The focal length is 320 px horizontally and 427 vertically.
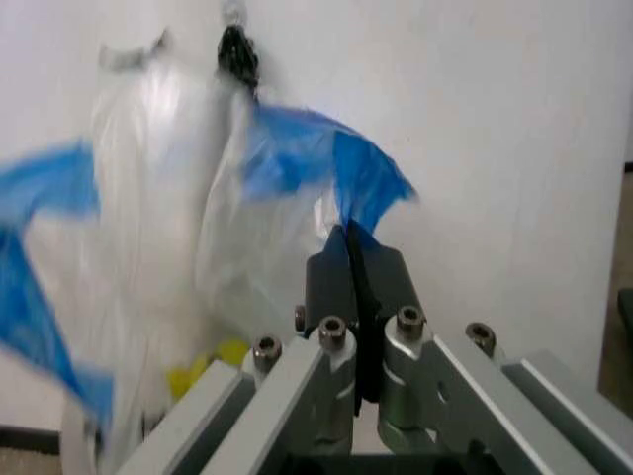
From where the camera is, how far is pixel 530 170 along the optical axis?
16.90 inches

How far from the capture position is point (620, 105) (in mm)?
393

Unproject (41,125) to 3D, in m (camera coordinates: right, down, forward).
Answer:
(-0.491, -0.159, 0.578)

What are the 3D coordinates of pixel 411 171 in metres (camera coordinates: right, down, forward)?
(0.145, -0.075, 0.461)

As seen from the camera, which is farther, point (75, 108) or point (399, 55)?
point (75, 108)

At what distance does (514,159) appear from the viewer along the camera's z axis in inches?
16.94

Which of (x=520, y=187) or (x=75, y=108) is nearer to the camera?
(x=520, y=187)

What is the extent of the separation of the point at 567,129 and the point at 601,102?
0.04 metres

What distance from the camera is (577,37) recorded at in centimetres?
38.7

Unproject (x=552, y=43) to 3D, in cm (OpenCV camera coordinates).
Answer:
(30.1, -18.6, 39.4)

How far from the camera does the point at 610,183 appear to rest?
41.3 centimetres

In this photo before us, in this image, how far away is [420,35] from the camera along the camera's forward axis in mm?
421

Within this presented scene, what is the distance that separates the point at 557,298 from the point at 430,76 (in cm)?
30.1

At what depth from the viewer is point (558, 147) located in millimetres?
417

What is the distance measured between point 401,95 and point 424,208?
0.411 feet

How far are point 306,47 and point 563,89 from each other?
0.34 meters

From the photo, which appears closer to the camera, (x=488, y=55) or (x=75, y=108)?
(x=488, y=55)

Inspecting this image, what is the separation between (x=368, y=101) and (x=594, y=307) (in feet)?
1.28

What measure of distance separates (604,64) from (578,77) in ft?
0.09

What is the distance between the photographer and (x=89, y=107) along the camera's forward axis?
1.801 feet

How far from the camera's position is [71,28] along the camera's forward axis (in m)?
0.52
